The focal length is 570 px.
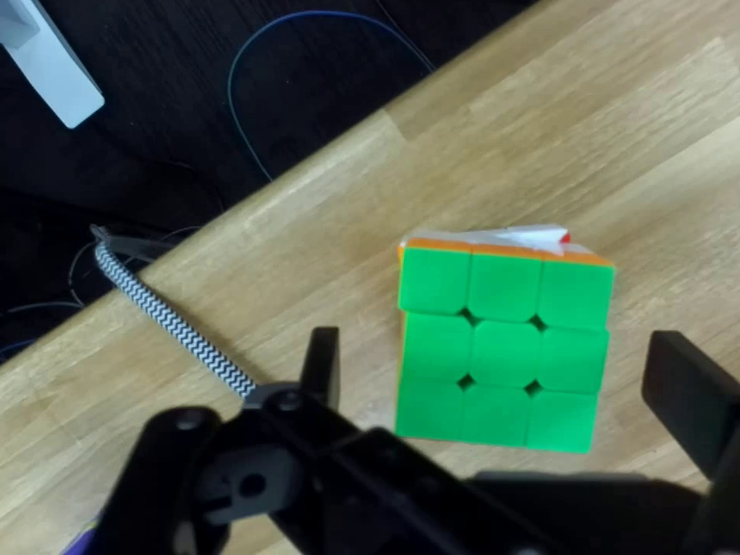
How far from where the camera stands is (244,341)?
0.717 feet

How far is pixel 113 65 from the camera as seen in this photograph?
36.58 inches

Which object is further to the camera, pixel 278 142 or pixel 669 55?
pixel 278 142

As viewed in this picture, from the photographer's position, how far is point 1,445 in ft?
0.791

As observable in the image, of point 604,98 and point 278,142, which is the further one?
point 278,142

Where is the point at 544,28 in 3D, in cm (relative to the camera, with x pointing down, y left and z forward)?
(-8.2, -5.8, 18.5)

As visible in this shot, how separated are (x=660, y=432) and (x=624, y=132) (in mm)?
113

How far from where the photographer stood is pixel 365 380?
217 millimetres

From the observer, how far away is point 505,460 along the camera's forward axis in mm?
218

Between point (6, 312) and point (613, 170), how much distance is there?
3.695 ft

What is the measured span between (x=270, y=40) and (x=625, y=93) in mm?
813

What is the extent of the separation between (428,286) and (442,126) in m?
0.072

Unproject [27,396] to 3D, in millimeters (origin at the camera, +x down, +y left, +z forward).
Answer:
(48, 139, 235)

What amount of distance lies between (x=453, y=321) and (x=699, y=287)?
0.106 m

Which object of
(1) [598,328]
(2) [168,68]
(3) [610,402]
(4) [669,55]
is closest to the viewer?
(1) [598,328]

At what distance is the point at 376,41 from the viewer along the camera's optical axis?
2.892 feet

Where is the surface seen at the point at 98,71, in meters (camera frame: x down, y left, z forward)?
(-0.333, 0.437, 0.933)

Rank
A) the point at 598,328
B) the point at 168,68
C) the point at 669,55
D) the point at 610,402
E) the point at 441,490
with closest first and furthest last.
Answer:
the point at 441,490, the point at 598,328, the point at 669,55, the point at 610,402, the point at 168,68

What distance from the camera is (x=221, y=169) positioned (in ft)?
3.132

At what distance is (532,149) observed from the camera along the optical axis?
0.193 m

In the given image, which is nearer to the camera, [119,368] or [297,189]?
[297,189]

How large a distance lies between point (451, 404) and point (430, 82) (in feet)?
0.357

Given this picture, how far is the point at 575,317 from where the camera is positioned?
14.6 cm
